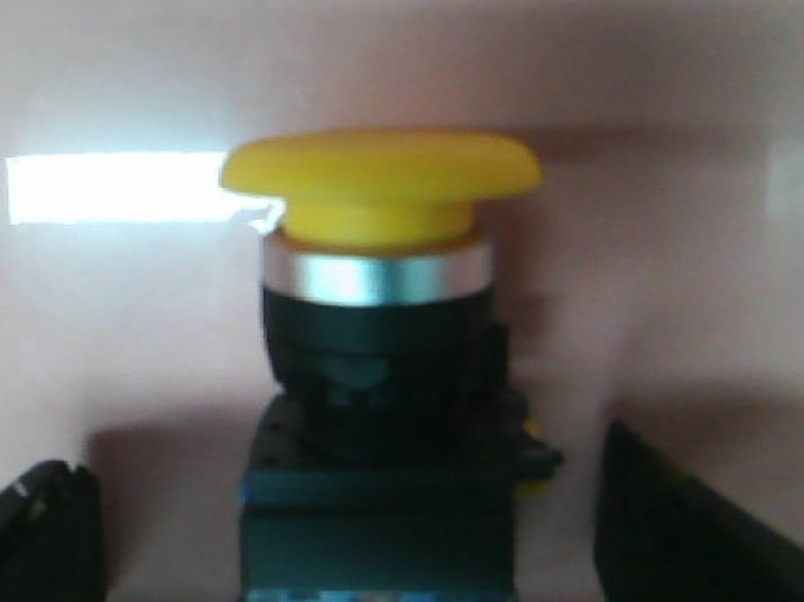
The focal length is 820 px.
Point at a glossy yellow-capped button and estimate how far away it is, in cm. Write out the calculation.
Position in the image: (356, 186)
Endpoints: (229, 189), (532, 189)
Span in the image = 532 − 229 = 303 px
True span ≈ 3.7 cm
Depth = focal length × true span / span in the image = 820 × 3.7 / 303 = 10.0 cm
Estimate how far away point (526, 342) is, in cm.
13.0
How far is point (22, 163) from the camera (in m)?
0.13
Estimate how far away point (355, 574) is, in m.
0.10
